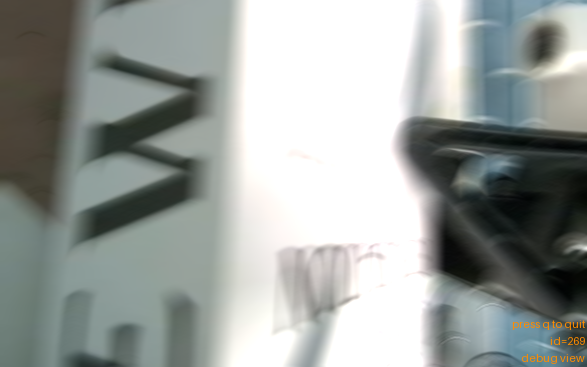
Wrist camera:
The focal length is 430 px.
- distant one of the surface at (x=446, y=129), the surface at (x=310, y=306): the surface at (x=446, y=129)
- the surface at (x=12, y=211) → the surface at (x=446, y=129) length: 141 millimetres
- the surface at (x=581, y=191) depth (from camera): 151 millimetres
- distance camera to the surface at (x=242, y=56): 70 millimetres
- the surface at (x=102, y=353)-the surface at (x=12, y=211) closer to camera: the surface at (x=102, y=353)
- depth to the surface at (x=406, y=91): 162 millimetres
